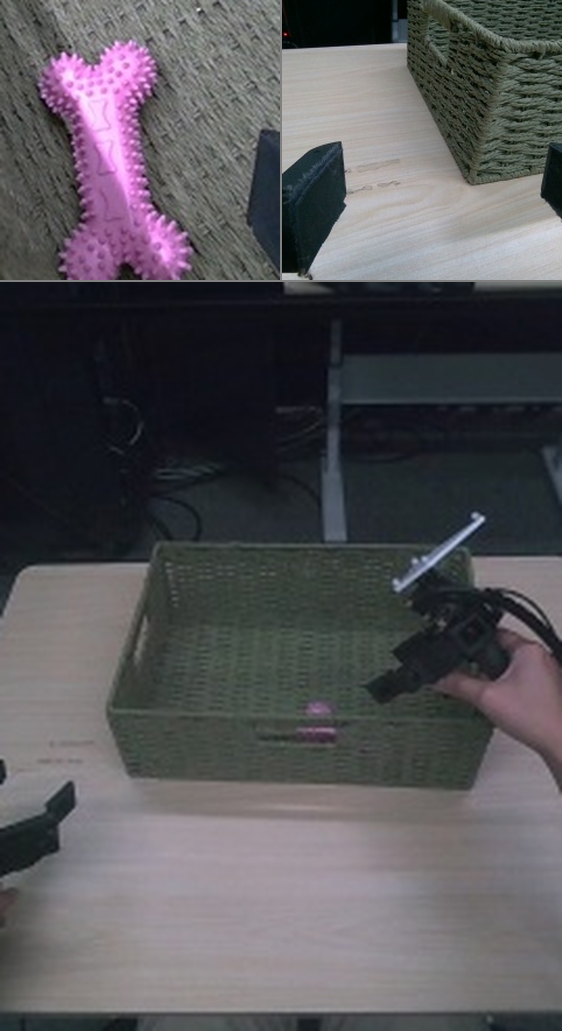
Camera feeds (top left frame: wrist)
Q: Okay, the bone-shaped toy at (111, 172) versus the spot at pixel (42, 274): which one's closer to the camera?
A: Looks like the spot at pixel (42, 274).
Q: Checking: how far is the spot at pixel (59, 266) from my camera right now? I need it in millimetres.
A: About 209 millimetres.
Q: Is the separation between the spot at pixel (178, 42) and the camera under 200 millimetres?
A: No
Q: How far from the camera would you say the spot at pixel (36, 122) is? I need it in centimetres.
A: It's about 24.2 centimetres away.
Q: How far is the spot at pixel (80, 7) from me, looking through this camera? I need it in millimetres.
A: The depth is 259 millimetres.
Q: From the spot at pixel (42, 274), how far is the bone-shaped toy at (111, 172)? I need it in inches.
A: Somewhere around 2.2 inches.
